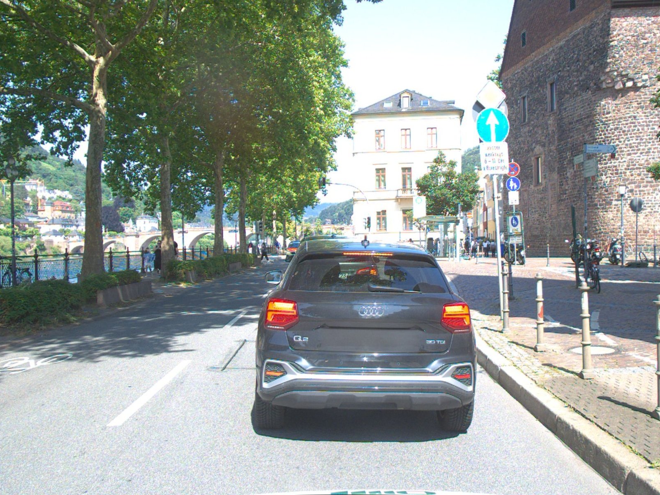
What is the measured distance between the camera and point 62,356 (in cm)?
965

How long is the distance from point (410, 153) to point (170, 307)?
54.2 m

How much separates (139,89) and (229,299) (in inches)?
343

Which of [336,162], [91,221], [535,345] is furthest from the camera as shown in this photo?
[336,162]

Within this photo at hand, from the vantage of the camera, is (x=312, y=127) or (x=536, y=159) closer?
(x=312, y=127)

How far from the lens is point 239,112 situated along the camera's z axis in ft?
116

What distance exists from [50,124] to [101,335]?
16.3 meters

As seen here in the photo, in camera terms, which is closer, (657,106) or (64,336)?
(64,336)

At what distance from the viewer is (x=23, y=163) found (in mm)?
23111

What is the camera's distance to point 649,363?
6.82 meters

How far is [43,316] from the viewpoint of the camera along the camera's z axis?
13175 mm

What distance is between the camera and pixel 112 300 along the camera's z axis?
17.5m

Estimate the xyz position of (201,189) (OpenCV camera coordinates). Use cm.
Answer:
(-946, -405, 4941)

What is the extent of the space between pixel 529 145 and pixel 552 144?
3.95 meters

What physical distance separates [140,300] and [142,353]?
10.3 metres

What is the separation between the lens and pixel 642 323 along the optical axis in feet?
32.0

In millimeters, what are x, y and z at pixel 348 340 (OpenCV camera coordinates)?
(142, 660, 4992)

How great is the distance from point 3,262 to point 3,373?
13.0 m

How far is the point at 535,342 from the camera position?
8.40 metres

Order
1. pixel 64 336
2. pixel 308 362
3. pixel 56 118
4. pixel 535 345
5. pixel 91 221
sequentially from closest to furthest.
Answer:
pixel 308 362 < pixel 535 345 < pixel 64 336 < pixel 91 221 < pixel 56 118

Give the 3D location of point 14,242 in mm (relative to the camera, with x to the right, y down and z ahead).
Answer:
(-9300, -133, 19877)

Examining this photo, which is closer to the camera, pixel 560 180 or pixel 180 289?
pixel 180 289

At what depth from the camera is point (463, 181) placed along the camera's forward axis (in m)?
43.4
